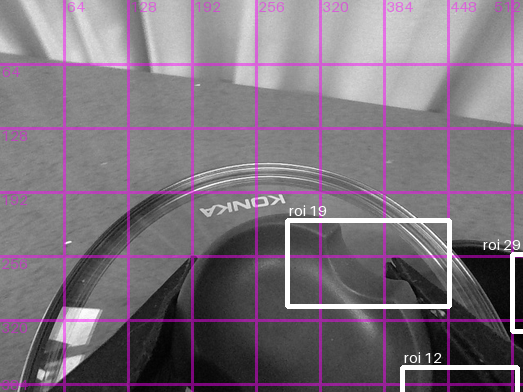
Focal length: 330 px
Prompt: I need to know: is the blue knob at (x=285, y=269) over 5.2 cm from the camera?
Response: yes

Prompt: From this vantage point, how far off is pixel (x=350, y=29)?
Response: 40.1 cm

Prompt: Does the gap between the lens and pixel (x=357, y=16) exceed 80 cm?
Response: no

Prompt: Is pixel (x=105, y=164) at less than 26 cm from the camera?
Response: no

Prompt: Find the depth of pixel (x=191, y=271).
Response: 8.3 cm

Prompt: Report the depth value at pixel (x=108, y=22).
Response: 43.4 cm

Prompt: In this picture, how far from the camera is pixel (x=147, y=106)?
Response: 45.3 cm

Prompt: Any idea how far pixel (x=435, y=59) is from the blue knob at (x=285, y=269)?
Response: 42.8 cm

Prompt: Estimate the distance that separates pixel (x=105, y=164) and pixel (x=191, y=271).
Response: 33.8 cm

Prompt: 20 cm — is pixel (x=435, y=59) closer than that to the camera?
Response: no

